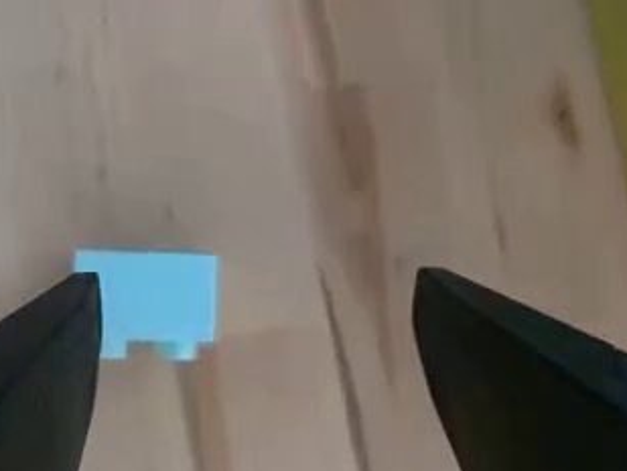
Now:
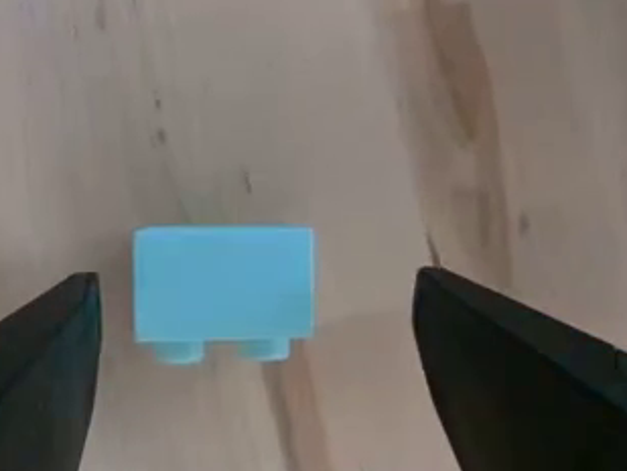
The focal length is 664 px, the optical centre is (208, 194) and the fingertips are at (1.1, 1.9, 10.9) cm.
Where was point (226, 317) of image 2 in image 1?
[148, 321]
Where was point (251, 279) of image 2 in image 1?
[168, 290]
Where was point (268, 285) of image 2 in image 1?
[181, 295]
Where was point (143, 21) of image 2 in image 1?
[93, 79]
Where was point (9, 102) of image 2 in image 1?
out of view
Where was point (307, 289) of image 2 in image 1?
[210, 302]
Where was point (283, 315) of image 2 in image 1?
[192, 321]
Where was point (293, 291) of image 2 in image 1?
[201, 302]
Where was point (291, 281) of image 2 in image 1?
[200, 294]
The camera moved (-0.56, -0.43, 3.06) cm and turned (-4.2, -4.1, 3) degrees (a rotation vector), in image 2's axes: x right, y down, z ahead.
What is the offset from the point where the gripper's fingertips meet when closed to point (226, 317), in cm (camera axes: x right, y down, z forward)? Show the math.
Same point in image 1: (148, 321)
Lens distortion: small
With the camera's turn undone = (148, 321) rotated by (4.2, 4.1, -3) degrees = (201, 272)
Parallax in y = 272 − 317 = -45 px
Pixels from centre = 272 − 194 = 78 px
Depth = (focal length × move down − pixels from centre × move ahead) / parallax = (664 × (-0.43) − 78 × 3.06) / (-45) = (-285.52 − 238.68) / (-45) = -524.2 / (-45) = 11.6 cm
Right of the camera = (x − centre x) × depth / focal length = (226 − 208) × 11.6 / 664 = 0.3 cm
Down from the camera = (y − centre y) × depth / focal length = (317 − 194) × 11.6 / 664 = 2.1 cm
From the fingertips = (right, down, depth) − fingertips = (0.3, 2.1, 11.6) − (1.1, 1.9, 10.9) = (-0.8, 0.2, 0.7) cm
Between the fingers? maybe
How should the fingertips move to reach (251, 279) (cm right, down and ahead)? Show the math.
Same point in image 1: (168, 290)
Lens distortion: small
With the camera's turn undone = (168, 290) rotated by (4.2, 4.1, -3) degrees = (219, 241)
Parallax in y = 241 − 279 = -38 px
Pixels from centre = 241 − 194 = 47 px
Depth = (focal length × move down − pixels from centre × move ahead) / parallax = (664 × (-0.43) − 47 × 3.06) / (-38) = (-285.52 − 143.82) / (-38) = -429.34 / (-38) = 11.3 cm
Right of the camera = (x − centre x) × depth / focal length = (251 − 208) × 11.3 / 664 = 0.7 cm
Down from the camera = (y − centre y) × depth / focal length = (279 − 194) × 11.3 / 664 = 1.4 cm
From the fingertips = (right, down, depth) − fingertips = (0.7, 1.4, 11.3) − (1.1, 1.9, 10.9) = (-0.4, -0.5, 0.4) cm
Between the fingers? maybe
